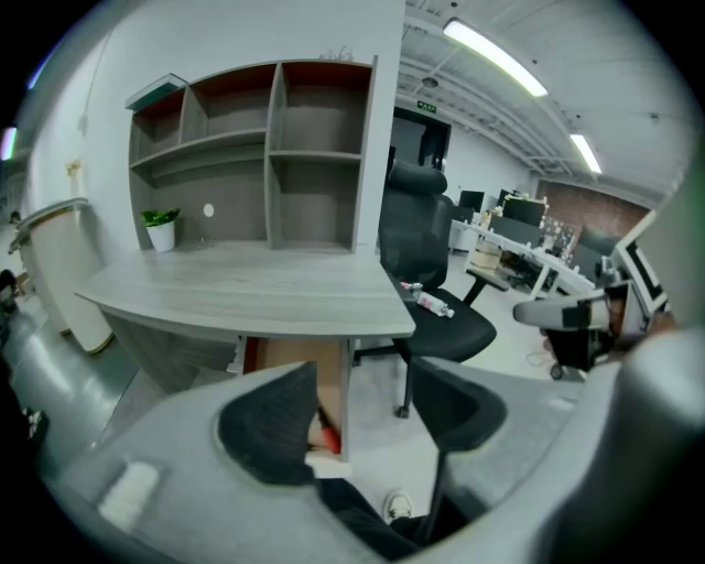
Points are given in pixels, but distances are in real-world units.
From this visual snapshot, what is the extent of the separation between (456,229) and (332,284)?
3.722m

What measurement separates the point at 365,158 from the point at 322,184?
183mm

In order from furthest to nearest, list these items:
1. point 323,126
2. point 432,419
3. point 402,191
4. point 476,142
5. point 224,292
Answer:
1. point 476,142
2. point 402,191
3. point 323,126
4. point 224,292
5. point 432,419

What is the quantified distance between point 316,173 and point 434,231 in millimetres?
682

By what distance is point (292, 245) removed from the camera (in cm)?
52.3

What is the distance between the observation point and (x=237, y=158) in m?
0.408

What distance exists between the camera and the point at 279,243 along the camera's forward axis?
0.524 meters

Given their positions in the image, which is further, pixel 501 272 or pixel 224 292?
pixel 501 272

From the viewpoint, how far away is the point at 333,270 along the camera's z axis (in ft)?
1.270

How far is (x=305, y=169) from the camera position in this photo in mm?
472

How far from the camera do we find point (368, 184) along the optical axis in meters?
0.527

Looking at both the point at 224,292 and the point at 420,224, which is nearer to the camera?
the point at 224,292

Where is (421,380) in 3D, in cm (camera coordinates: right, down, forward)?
(3.2, 5.5, 7.6)

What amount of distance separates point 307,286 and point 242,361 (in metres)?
0.183

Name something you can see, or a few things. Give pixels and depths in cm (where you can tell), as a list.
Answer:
- drawer (329, 380): 29.6 cm
- screwdriver (328, 437)

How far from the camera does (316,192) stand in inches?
20.21

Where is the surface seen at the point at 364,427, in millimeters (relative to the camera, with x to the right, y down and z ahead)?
(22, 696, 606)

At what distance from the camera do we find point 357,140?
44.5cm
